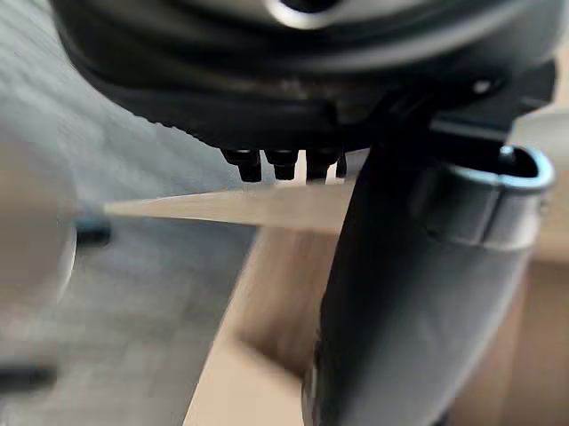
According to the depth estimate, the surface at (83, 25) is 4.0 cm from the camera.
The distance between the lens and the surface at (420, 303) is 4.6 cm.
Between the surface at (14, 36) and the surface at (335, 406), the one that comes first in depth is the surface at (335, 406).
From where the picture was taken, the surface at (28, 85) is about 47.6 cm away.
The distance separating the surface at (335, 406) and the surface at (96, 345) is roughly 70.6 cm.
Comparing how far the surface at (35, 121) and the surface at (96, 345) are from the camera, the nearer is the surface at (35, 121).
